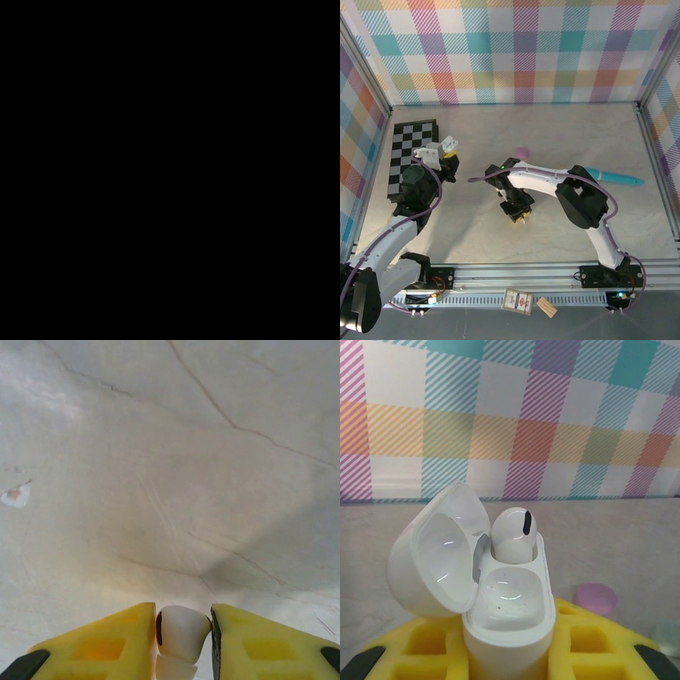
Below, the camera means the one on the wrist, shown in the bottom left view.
(1) Need depth of the surface at (244, 637) from the camera.
Solution: 6.9 centimeters.
(2) depth of the surface at (191, 645)
Solution: 8.5 centimeters.
(3) Distance of the earbud located at (183, 627) from the lens?
Solution: 8.5 centimeters.
(4) Quick check: how far is the surface at (244, 525) from the earbud located at (183, 627)?
Solution: 3.5 centimeters.
(5) What distance separates the surface at (165, 547) from the camera?
Solution: 8.4 centimeters.
(6) what depth is the surface at (21, 523) at
Solution: 7.9 centimeters.
(7) depth from camera for the surface at (310, 482)
Solution: 6.8 centimeters.
